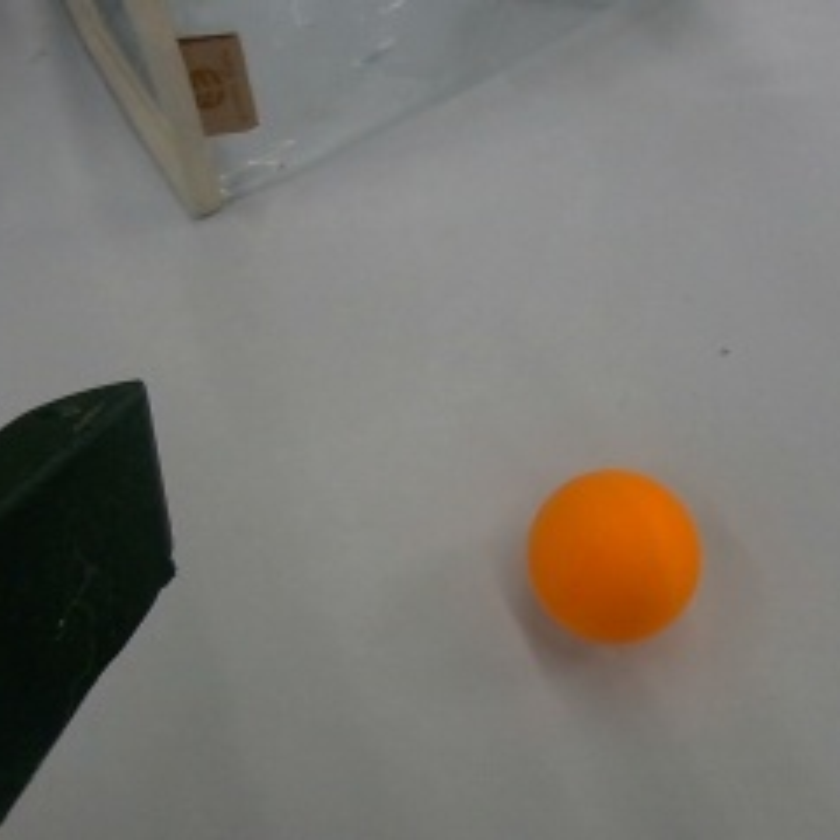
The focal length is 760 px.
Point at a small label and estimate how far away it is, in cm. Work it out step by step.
Location: (211, 50)
Edges: (192, 91), (246, 76)
Apparent span = √((246 − 192)² + (91 − 76)²) = 56 px
Real span ≈ 1.7 cm
Depth = focal length × real span / apparent span = 760 × 1.7 / 56 = 23.1 cm
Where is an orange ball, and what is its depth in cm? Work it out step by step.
Location: (614, 544)
Edges: (614, 470), (614, 642)
Apparent span = 642 − 470 = 172 px
Real span ≈ 3.8 cm
Depth = focal length × real span / apparent span = 760 × 3.8 / 172 = 16.8 cm
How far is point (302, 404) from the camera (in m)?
0.23
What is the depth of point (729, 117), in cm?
26.9
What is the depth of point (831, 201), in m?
0.25
